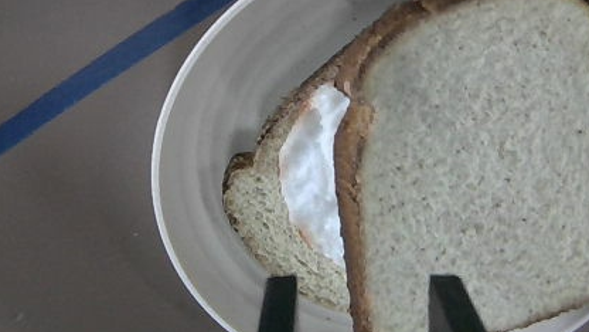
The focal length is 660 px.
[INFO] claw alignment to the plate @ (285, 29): Left: 2 cm / up: 7 cm
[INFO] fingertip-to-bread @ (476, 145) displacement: Right: 4 cm / up: 3 cm / forward: 7 cm
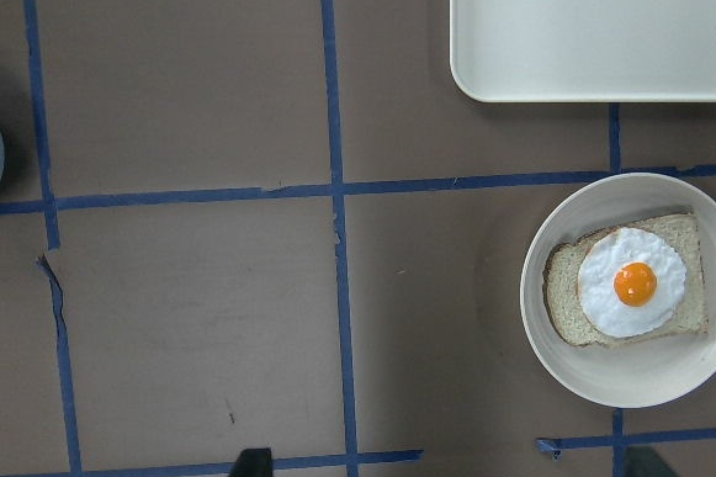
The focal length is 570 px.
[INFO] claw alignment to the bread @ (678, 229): Right: 22 cm / up: 4 cm
